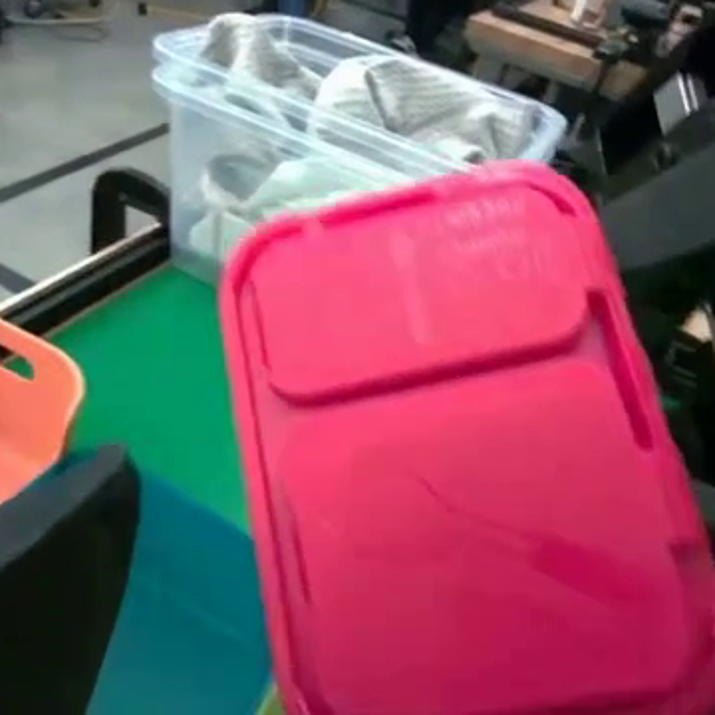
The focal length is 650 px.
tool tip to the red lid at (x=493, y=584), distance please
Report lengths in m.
0.047
